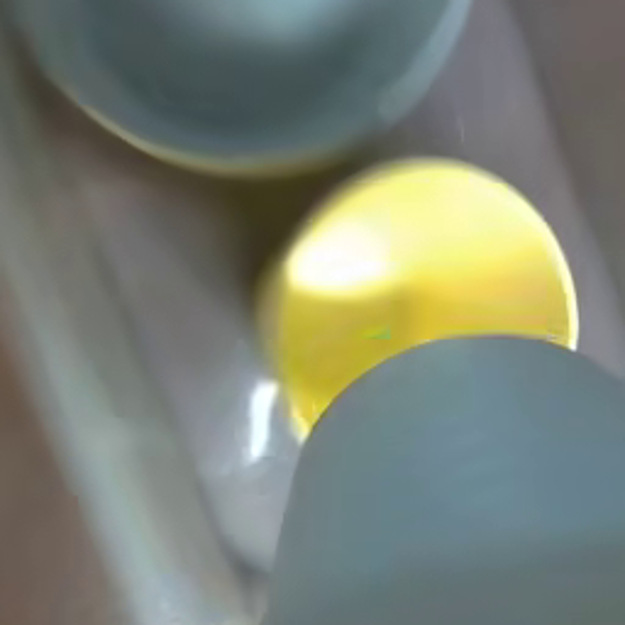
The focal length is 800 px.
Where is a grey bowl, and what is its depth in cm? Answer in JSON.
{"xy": [247, 54], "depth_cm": 25.0}
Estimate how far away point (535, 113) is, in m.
0.263
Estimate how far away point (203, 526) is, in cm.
27.1
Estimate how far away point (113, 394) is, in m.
0.263
